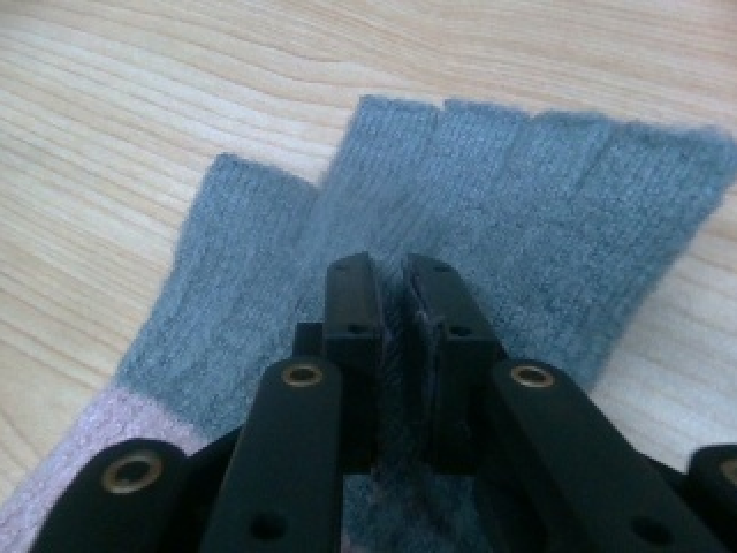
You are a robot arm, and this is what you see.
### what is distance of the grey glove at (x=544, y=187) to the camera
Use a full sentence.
The grey glove at (x=544, y=187) sits 105 millimetres from the camera.

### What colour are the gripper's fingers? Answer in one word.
Black

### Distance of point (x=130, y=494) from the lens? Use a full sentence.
Point (x=130, y=494) lies at roughly 51 millimetres from the camera.

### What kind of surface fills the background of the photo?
Light wood-grain surface

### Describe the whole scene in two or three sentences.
A soft knitted item, mostly grey-blue with a pale pink section at the lower left, lies on a light surface with a wood-grain pattern. A dark two-fingered gripper reaches in from the bottom of the photo, with its fingertips close together over the fabric.

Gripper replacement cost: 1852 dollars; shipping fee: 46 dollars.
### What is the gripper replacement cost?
The gripper replacement cost is 1852 dollars.

